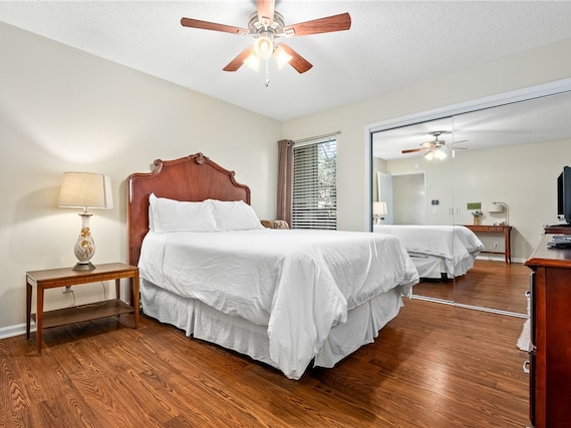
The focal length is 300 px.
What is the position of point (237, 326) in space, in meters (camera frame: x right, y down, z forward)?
(-0.34, 0.80, 2.11)

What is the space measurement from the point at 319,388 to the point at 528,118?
3385 millimetres

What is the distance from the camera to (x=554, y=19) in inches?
100

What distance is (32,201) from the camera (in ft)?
8.41

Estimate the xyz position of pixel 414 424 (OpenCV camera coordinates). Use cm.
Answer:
(61, 100, 145)

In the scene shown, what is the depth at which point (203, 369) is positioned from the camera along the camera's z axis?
1.93 m

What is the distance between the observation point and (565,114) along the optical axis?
9.65ft

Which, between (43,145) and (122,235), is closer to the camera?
(43,145)

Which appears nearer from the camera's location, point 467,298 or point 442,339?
point 442,339

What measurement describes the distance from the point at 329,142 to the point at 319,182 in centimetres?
63

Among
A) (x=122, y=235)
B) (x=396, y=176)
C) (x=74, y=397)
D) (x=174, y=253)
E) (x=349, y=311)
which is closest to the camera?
(x=74, y=397)

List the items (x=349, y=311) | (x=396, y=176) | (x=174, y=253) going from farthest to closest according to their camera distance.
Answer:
(x=396, y=176), (x=174, y=253), (x=349, y=311)

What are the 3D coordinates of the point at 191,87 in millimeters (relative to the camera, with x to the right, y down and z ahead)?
(-1190, -1589, 3724)

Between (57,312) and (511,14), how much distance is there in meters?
4.49

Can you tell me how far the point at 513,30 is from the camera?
8.80 ft

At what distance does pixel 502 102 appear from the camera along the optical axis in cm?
320

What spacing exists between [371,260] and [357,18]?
76.9 inches

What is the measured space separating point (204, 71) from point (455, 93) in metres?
2.82

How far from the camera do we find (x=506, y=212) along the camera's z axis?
133 inches

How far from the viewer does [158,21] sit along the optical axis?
2453mm

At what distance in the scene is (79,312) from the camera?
8.25 ft

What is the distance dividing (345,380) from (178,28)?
3.00 m

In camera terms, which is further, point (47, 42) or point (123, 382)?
point (47, 42)
